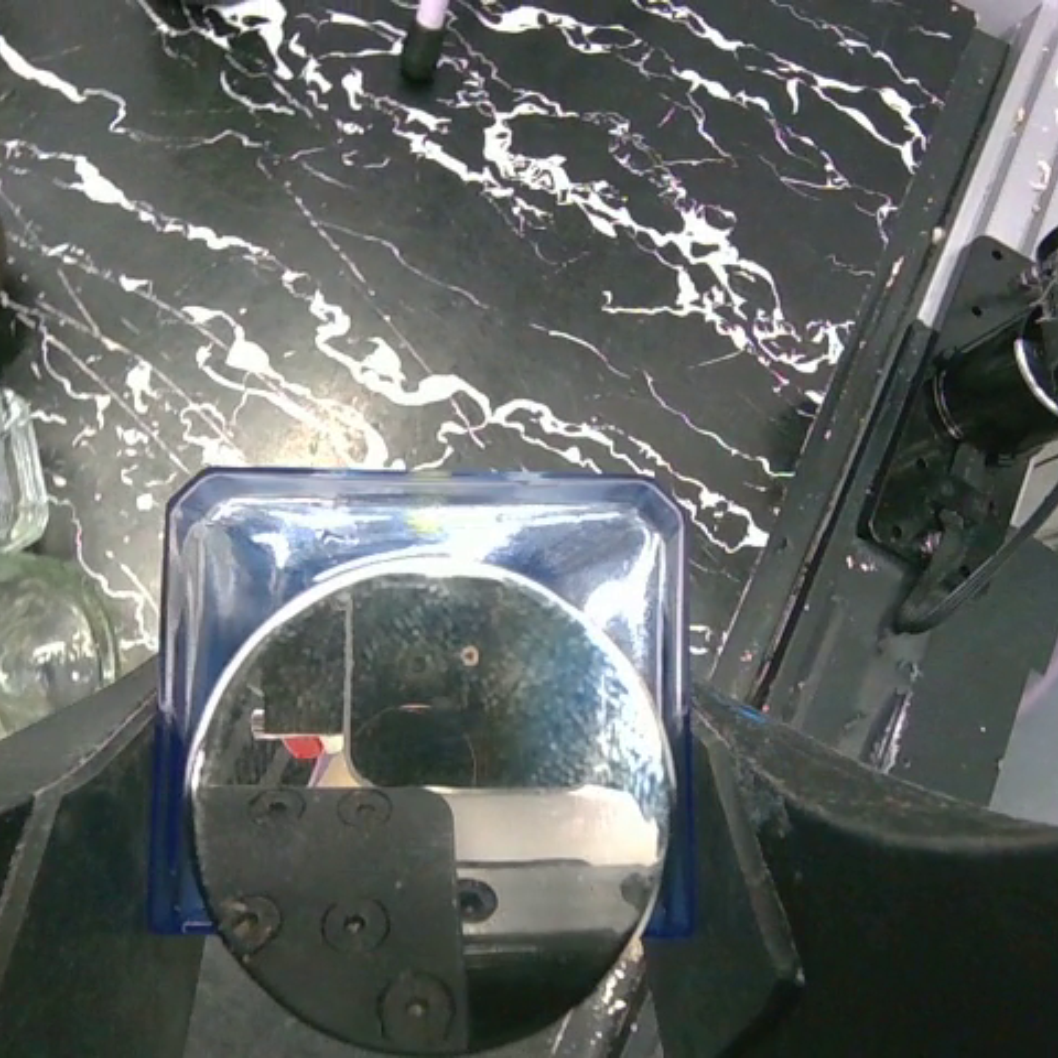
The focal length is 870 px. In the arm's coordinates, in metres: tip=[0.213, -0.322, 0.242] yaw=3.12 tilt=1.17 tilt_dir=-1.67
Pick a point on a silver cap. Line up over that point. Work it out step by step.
Silver cap: at (430, 750)
Going straight down, the gripper lands at: (424, 641)
Error right in the picture ≈ -0.010 m
Error up in the picture ≈ -0.020 m
Picture right, in the arm's axes = (cos(yaw), sin(yaw)) = (cos(3.12), sin(3.12)) = (-1.000, 0.022)
Picture up, in the arm's axes = (-sin(yaw), cos(yaw)) = (-0.022, -1.000)
Move = error right × picture right + error up × picture up = -0.010 × (-1.000, 0.022) + (-0.020) × (-0.022, -1.000) = (0.010, 0.020) m
Target = tip + move = (0.213, -0.322) + (0.010, 0.020) = (0.223, -0.302) m
Distance to move = √(0.010² + 0.020²) = 0.022 m
Lined up to begin with (within 0.02 m)? 0.022 ≥ 0.02, so no
